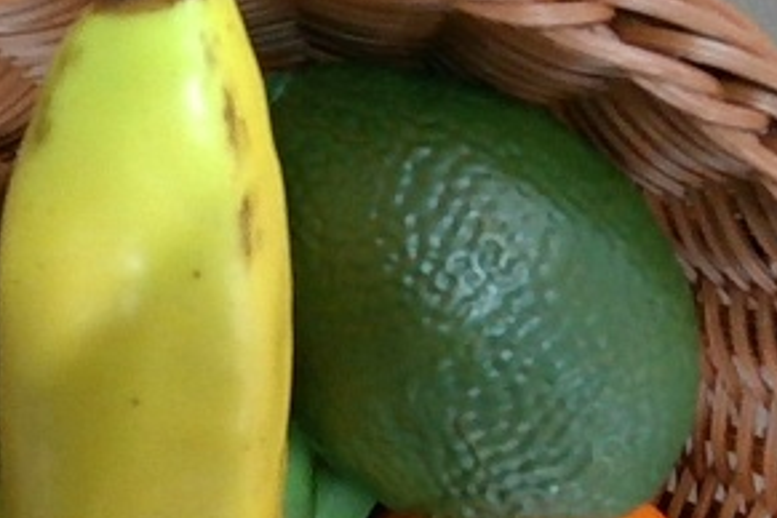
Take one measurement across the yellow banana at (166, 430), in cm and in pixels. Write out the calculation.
Actual size ≈ 3.5 cm
Endpoints: (1, 456), (286, 413)
Size in the image = √((286 − 1)² + (456 − 413)²) = 288 px
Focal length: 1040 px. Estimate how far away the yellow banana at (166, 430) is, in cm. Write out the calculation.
Distance = focal length × actual size ÷ size in the image = 1040 × 3.5 ÷ 288 = 12.6 cm
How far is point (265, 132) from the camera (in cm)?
12.0
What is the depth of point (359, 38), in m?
0.14
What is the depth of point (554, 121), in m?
0.15
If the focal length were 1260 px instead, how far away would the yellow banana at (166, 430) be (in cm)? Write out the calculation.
Distance = focal length × actual size ÷ size in the image = 1260 × 3.5 ÷ 288 = 15.3 cm
